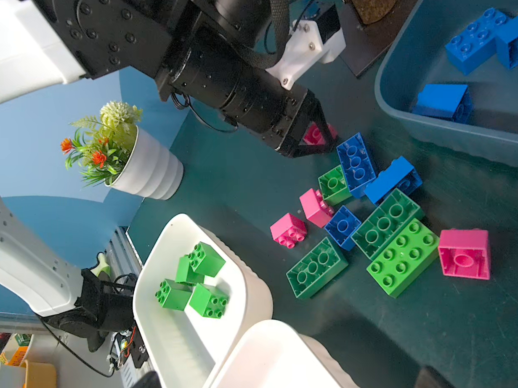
Question: If the small pink lego located at <464, 250> is pushed straight away from the green brick located at <324, 261>, which way does the small pink lego located at <464, 250> slide in the image, right or left?
Answer: right

Question: Someone named the side of the blue brick located at <472, 46> that the green brick located at <324, 261> is on and got it right. Which side did they name, right or left?
Answer: left

Question: Would the centre of the photo get closer to the blue brick located at <472, 46> if the blue brick located at <472, 46> were nudged slightly leftward?
Answer: yes

